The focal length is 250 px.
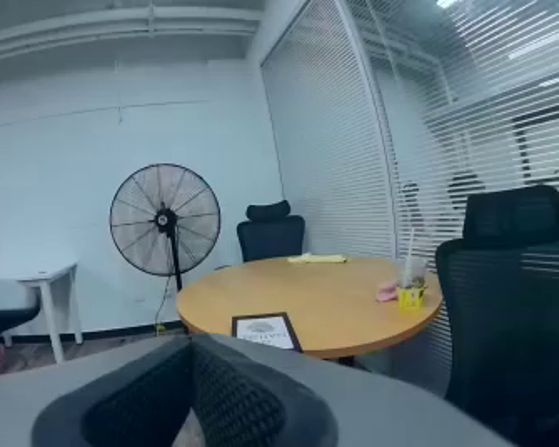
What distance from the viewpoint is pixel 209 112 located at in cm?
219.5

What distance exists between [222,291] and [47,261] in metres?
1.863

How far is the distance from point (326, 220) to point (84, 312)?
2.164m

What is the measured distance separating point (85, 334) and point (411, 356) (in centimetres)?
243.6

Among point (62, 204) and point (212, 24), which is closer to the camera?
point (62, 204)

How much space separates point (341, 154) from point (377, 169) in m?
0.294

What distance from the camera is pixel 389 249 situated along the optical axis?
52.50 inches

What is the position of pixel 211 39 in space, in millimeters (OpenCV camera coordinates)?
(-611, -1976, 2246)

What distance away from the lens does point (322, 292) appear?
88.8 cm

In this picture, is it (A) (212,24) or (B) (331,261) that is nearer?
(B) (331,261)

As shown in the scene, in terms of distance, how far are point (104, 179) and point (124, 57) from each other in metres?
1.290

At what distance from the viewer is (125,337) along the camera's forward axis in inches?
73.30

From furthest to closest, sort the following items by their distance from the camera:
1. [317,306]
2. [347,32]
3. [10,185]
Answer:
1. [10,185]
2. [347,32]
3. [317,306]

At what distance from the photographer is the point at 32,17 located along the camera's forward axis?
4.039 ft

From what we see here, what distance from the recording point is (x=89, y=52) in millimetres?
1699

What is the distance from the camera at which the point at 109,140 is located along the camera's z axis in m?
1.819

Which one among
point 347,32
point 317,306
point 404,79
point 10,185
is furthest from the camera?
point 10,185

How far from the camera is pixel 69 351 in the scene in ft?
4.962

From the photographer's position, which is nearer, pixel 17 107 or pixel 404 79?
pixel 404 79

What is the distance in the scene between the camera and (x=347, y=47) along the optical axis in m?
1.295

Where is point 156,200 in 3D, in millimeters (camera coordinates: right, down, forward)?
(-843, -154, 1592)

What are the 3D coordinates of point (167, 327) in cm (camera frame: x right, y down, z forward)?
(-95.2, 96.5, 203.0)

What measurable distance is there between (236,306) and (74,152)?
2.072m
